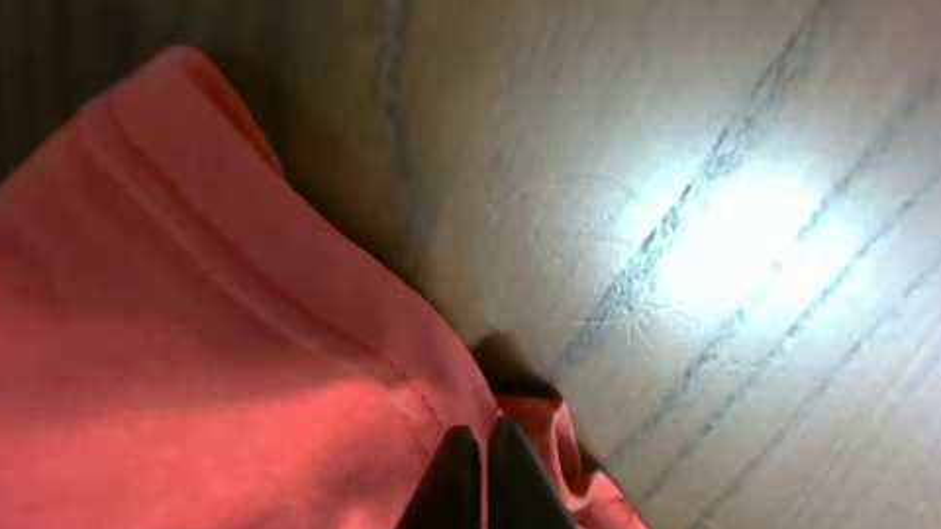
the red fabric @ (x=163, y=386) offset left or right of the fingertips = left: 5.3 cm
